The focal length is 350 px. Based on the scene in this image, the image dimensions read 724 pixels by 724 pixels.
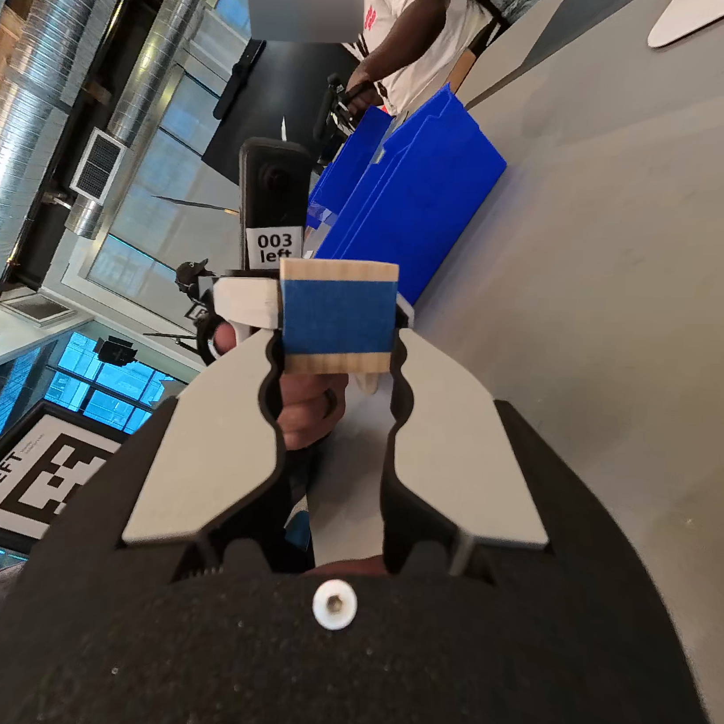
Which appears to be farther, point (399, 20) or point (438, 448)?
point (399, 20)

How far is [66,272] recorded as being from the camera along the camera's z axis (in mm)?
4435

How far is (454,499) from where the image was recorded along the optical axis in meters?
0.07

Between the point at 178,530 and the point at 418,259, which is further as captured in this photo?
the point at 418,259

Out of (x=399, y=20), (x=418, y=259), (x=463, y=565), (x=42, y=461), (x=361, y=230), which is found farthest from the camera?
(x=399, y=20)

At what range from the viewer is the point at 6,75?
229.4 cm

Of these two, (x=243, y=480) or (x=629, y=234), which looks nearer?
(x=243, y=480)

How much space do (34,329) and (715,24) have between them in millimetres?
5071

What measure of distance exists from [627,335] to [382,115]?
0.97m

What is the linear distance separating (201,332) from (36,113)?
366.0cm

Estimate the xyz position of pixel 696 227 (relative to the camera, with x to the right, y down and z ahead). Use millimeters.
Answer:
(163, -66, 185)

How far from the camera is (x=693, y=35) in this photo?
0.827ft

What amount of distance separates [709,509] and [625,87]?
0.32 m

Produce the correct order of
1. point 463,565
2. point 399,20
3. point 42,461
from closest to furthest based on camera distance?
point 463,565
point 42,461
point 399,20

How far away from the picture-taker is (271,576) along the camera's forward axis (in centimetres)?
5.2

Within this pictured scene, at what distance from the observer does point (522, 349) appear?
23.9 centimetres

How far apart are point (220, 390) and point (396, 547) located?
0.627 feet

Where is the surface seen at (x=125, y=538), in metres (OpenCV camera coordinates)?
(-0.041, 0.030, 0.059)

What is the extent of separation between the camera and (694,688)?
4.9cm

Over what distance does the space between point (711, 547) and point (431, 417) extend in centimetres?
11.6

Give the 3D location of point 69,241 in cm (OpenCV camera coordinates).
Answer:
(-373.8, -153.5, 427.4)

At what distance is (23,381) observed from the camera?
13.789 ft

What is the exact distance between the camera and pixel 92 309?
14.843 ft
